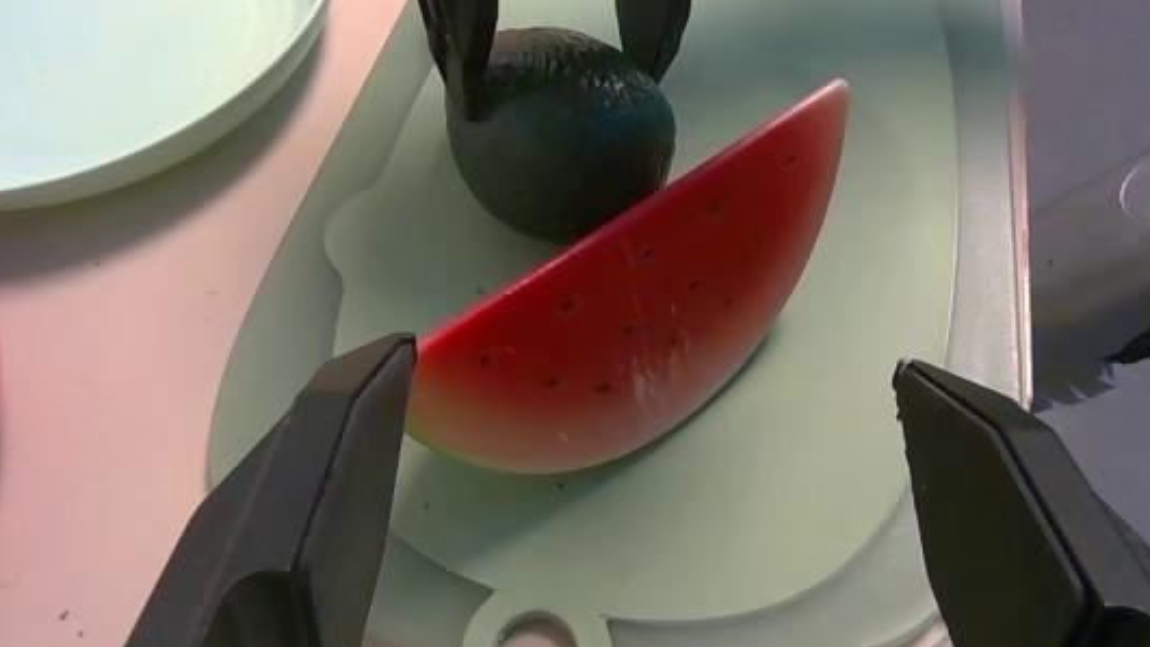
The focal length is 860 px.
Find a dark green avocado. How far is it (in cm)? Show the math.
Location: (572, 139)
Edge pixels: (503, 219), (619, 52)
Apparent size = sqrt((619 - 503)^2 + (219 - 52)^2) = 203 px
Actual size ≈ 5.7 cm
Depth = focal length * actual size / apparent size = 860 * 5.7 / 203 = 24.1 cm
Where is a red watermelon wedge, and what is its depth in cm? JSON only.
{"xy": [564, 373], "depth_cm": 18.1}
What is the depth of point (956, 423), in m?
0.107
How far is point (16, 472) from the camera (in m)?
0.233
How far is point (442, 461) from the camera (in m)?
0.220
